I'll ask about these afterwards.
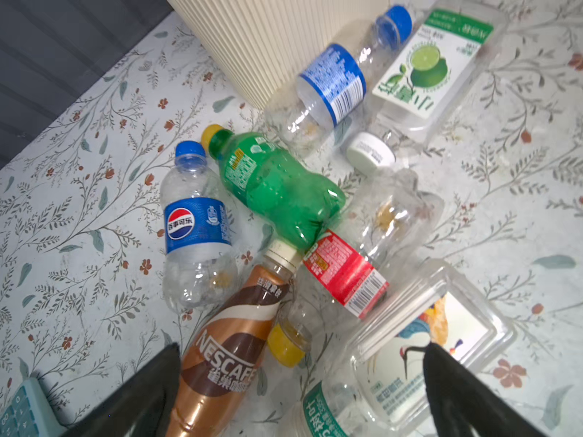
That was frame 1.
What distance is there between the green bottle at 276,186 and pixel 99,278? 265mm
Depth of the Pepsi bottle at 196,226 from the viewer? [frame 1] 215mm
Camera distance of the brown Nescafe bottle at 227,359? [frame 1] 179mm
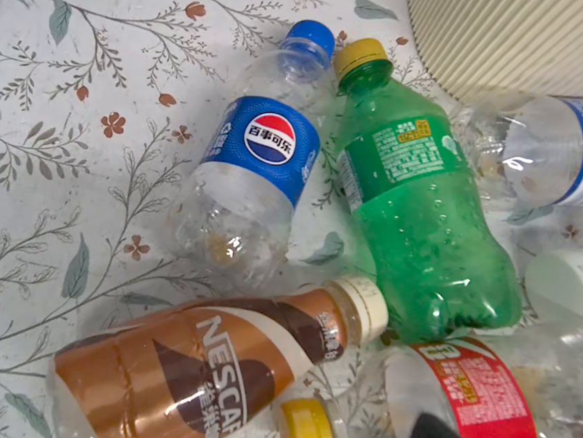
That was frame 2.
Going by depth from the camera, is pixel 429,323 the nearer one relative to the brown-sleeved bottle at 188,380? No
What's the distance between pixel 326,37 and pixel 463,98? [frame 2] 110mm
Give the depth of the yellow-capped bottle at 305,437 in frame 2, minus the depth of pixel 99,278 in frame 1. -99mm
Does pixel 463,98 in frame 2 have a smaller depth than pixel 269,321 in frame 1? No
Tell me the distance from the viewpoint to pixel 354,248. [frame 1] 163mm
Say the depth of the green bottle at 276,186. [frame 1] 198mm
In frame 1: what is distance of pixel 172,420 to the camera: 170mm
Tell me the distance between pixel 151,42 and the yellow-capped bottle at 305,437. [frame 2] 244mm
